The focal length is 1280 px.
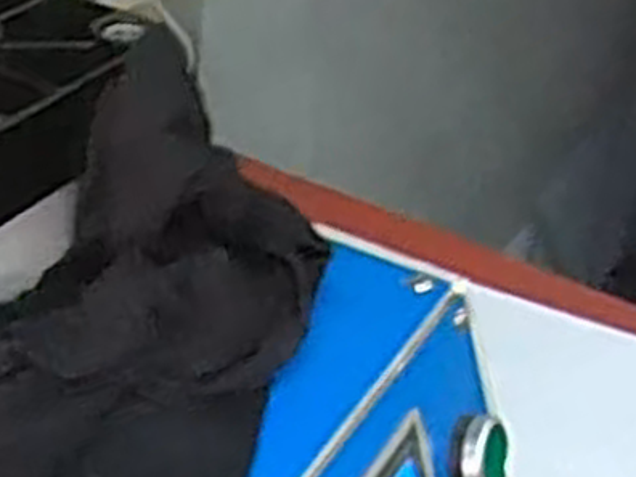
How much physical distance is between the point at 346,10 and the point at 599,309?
1061 millimetres

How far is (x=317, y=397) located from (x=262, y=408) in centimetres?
2.1

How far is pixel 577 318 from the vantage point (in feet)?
3.751

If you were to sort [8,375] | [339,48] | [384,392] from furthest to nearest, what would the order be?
[339,48], [384,392], [8,375]

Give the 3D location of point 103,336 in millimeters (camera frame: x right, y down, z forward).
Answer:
(-60, 28, 359)

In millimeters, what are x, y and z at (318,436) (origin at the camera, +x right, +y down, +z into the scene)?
(0, 59, 380)

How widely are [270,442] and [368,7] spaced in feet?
5.789

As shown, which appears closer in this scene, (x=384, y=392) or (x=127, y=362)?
(x=127, y=362)

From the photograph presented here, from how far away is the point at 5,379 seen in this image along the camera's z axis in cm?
34.7

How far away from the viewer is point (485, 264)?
122.9 cm

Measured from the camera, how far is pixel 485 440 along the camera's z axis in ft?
1.450

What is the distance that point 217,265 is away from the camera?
1.235 feet

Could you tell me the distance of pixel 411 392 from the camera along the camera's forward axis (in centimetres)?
42.1

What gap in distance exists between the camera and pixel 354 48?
83.33 inches

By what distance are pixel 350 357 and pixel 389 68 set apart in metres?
1.752

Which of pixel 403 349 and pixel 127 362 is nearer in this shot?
pixel 127 362

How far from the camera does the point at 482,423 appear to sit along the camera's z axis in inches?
17.52

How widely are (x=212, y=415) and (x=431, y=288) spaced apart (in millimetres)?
112

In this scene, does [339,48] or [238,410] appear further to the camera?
[339,48]

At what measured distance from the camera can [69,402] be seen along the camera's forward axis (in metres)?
0.352

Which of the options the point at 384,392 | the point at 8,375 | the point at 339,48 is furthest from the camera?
the point at 339,48

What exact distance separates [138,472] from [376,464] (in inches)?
3.28

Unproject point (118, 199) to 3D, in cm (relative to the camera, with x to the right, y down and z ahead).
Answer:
(-5.8, -1.1, 36.9)
